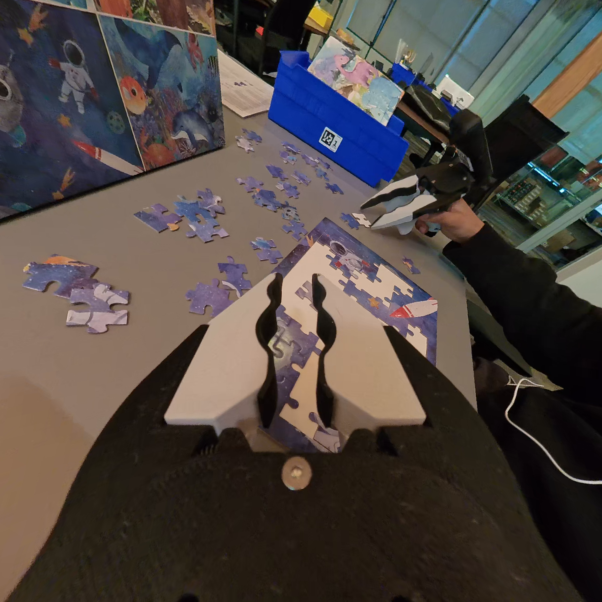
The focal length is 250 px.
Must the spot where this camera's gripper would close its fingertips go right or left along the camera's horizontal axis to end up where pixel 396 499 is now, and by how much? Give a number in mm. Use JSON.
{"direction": "right", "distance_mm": 18}

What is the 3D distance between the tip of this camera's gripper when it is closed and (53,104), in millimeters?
216

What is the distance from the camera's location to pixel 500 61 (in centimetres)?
456.7

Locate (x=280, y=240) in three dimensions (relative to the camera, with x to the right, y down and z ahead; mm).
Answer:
(-24, -72, 303)

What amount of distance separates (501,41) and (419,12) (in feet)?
4.995

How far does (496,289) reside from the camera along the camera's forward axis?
0.425 m

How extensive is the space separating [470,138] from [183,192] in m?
0.367

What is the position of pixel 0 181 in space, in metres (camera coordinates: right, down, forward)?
(-0.196, -0.078, 0.165)

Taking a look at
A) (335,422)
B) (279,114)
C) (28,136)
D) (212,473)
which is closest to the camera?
(212,473)

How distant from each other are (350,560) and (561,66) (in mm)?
6790

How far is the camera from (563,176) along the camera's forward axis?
4544 millimetres

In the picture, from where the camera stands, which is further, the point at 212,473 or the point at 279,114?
the point at 279,114

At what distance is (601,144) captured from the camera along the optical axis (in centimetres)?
420.0

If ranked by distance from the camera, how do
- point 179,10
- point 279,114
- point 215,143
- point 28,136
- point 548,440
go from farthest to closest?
point 279,114 → point 215,143 → point 548,440 → point 179,10 → point 28,136

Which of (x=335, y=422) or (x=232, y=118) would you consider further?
(x=232, y=118)

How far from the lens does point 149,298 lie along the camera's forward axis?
0.190 m

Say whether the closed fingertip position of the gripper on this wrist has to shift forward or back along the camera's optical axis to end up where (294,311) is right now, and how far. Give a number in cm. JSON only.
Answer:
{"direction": "forward", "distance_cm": 9.4}

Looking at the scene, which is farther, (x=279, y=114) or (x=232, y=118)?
(x=279, y=114)

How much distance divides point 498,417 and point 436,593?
0.355m

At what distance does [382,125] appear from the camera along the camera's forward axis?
46.7 centimetres

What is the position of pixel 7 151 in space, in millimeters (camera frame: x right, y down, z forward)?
(-190, -97, 164)

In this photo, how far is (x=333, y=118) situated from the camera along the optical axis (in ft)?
1.578

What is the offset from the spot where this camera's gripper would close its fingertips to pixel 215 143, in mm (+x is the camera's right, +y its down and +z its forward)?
(-117, -201, 193)

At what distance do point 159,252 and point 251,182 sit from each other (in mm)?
182

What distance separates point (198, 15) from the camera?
264mm

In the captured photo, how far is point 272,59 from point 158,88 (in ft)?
7.277

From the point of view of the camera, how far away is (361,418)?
6.6cm
